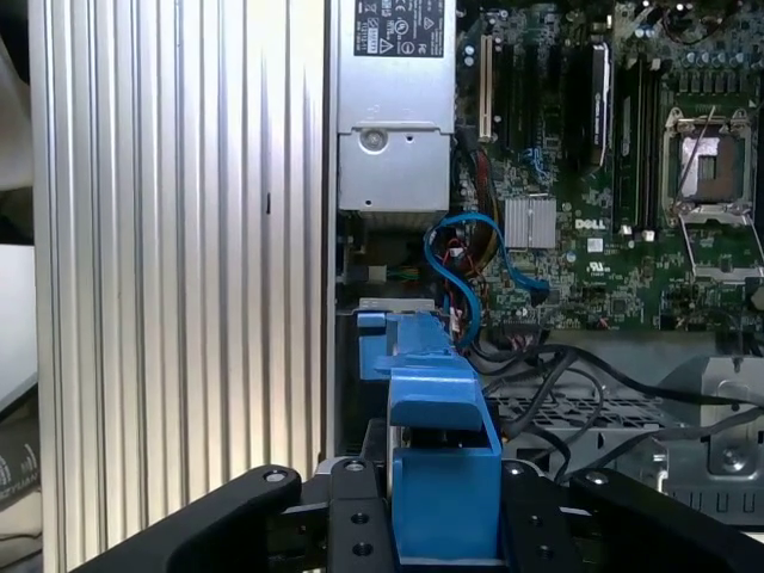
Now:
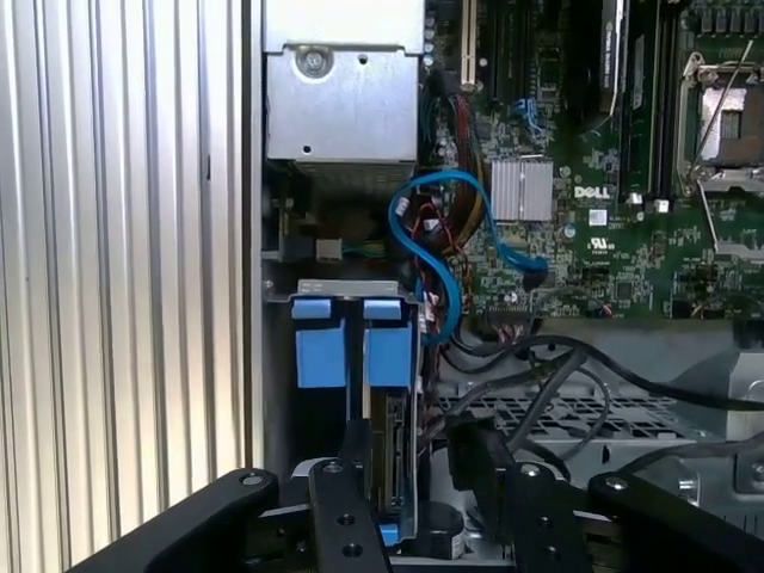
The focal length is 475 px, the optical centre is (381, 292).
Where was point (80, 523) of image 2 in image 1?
[158, 501]
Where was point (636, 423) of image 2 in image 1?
[628, 417]
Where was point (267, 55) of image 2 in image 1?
[340, 135]
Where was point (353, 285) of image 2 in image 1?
[401, 302]
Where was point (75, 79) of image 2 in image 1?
[163, 133]
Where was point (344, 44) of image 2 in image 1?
[396, 127]
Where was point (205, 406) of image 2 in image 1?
[264, 403]
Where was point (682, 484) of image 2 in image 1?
[655, 457]
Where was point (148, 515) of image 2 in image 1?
hidden
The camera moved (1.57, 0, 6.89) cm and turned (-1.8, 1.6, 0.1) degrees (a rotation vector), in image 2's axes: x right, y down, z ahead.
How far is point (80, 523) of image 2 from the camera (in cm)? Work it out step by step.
In image 1: (158, 501)
Lens distortion: small
Corrected for the turn = (158, 501) rotated by (1.8, -1.6, -0.1) degrees = (145, 487)
Disparity in x = 145 - 80 = 65 px
Pixels from centre = 145 - 381 = -236 px
Depth = (focal length * move right - pixels from centre * move ahead) / disparity = (475 * 1.57 - (-236) * 6.89) / 65 = (745.75 - (-1626.04)) / 65 = 2371.79 / 65 = 36.5 cm
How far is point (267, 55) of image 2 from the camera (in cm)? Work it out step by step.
In image 1: (340, 135)
Lens distortion: small
Corrected for the turn = (340, 135) rotated by (1.8, -1.6, -0.1) degrees = (326, 118)
Disparity in y = 118 - 55 = 63 px
Pixels from centre = 118 - 292 = -174 px
Depth = (focal length * move down - pixels from centre * move ahead) / disparity = (475 * 0 - (-174) * 6.89) / 63 = (0 - (-1198.86)) / 63 = 1198.86 / 63 = 19.0 cm
